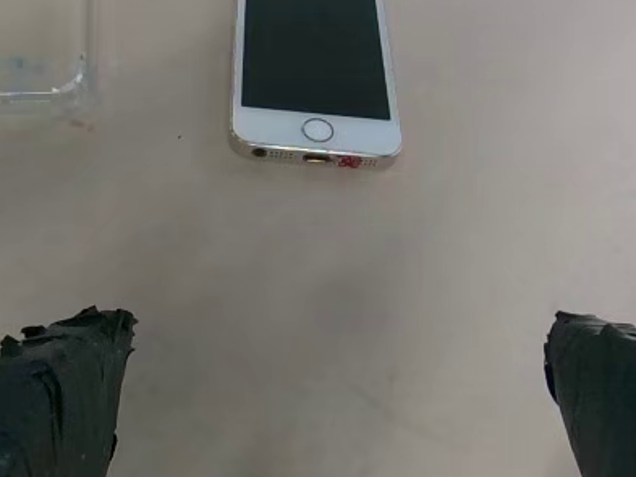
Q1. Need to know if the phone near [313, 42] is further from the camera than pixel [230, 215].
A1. Yes

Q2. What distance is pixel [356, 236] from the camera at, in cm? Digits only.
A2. 19.1

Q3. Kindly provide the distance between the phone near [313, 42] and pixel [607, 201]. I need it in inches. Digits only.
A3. 4.4

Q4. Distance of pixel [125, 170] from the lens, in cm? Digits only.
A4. 18.6

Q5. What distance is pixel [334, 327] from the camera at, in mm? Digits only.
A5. 171

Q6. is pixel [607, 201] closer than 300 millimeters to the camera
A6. Yes

